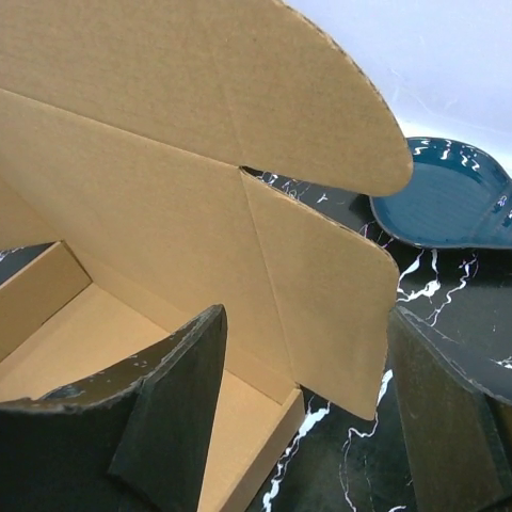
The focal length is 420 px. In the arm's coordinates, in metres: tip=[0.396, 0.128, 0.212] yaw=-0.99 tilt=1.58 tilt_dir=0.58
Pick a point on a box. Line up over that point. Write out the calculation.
Box: pixel (120, 116)
Spot straight below the gripper: (323, 467)
Error right in the picture: about -0.066 m
Error up in the picture: about 0.058 m
Picture right, in the arm's axes = (cos(yaw), sin(yaw)) = (cos(-0.99), sin(-0.99)) = (0.549, -0.836)
Picture up, in the arm's axes = (-sin(yaw), cos(yaw)) = (0.836, 0.549)
Move = error right * picture right + error up * picture up = -0.066 * (0.549, -0.836) + 0.058 * (0.836, 0.549) = (0.012, 0.087) m
New position = tip + move = (0.396, 0.128) + (0.012, 0.087) = (0.408, 0.215) m
Distance to move = sqrt(0.012^2 + 0.087^2) = 0.088 m
Lined up before moving (within 0.02 m)? 0.088 >= 0.02, so no
